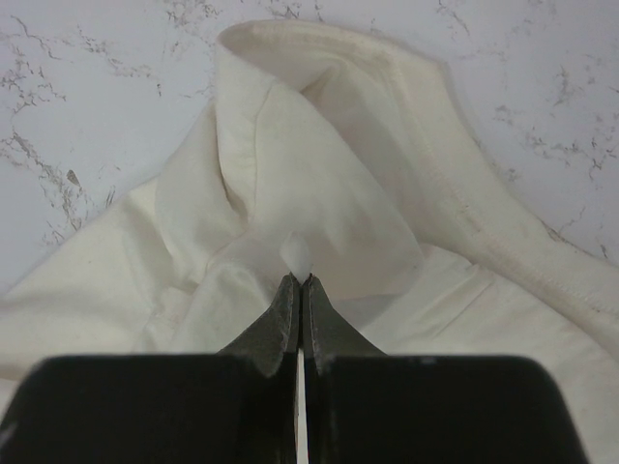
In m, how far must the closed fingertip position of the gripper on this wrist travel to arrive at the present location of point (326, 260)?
0.041

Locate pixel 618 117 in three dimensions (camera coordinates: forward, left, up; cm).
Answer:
(17.8, -14.8, 5.5)

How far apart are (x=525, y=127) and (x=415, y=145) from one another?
55 millimetres

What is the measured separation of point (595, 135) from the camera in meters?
0.181

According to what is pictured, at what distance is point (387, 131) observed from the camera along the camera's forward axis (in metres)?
0.207

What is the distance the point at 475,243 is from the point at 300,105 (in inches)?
4.39

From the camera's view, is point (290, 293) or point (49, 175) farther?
point (49, 175)

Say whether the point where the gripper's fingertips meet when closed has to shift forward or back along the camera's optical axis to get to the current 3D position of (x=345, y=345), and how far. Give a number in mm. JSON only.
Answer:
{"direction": "back", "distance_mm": 67}

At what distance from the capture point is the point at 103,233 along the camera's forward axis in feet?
0.813

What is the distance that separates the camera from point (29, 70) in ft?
0.967

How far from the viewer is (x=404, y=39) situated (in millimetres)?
210

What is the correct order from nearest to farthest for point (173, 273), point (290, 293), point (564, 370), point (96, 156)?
point (290, 293)
point (564, 370)
point (173, 273)
point (96, 156)

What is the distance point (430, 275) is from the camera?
0.186 meters

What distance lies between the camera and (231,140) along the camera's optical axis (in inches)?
7.68

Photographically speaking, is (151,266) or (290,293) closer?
(290,293)

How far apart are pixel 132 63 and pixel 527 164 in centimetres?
26.2

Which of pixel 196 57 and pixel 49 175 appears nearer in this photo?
pixel 196 57

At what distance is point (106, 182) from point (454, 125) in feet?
0.754

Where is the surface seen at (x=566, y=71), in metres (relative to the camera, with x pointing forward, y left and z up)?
(0.186, -0.129, 0.081)

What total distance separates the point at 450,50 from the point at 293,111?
0.094 metres

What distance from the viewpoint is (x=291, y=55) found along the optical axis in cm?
21.0

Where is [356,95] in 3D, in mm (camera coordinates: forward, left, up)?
(212, -27, 77)

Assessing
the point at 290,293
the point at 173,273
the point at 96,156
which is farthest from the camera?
the point at 96,156

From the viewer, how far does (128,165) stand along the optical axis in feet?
0.856

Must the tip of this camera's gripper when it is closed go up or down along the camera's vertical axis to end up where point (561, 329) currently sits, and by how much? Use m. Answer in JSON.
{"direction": "down", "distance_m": 0.023}

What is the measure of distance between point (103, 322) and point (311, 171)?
176 millimetres

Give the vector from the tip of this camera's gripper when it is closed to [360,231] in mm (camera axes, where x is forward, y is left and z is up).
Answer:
(39, -28, 21)
